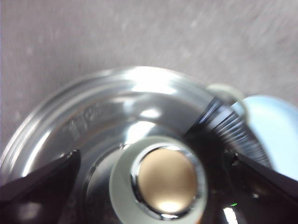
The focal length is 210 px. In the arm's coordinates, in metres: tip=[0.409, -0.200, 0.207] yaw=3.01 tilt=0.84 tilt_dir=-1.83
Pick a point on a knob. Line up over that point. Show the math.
Knob: at (160, 179)
Spot straight below the gripper: (150, 158)
Gap right in the image ≈ 0.006 m
Gap up in the image ≈ -0.013 m
Image right, in the arm's axes = (cos(yaw), sin(yaw)) = (cos(3.01), sin(3.01)) = (-0.991, 0.131)
Image up, in the arm's axes = (-sin(yaw), cos(yaw)) = (-0.131, -0.991)
Move = gap right × image right + gap up × image up = 0.006 × (-0.991, 0.131) + (-0.013) × (-0.131, -0.991) = (-0.004, 0.014) m
Goal = tip + move = (0.409, -0.200) + (-0.004, 0.014) = (0.405, -0.186) m
Length of the move = √((-0.004)² + 0.014²) = 0.015 m
Lined up to begin with (within 0.02 m)? 0.015 < 0.02, so yes
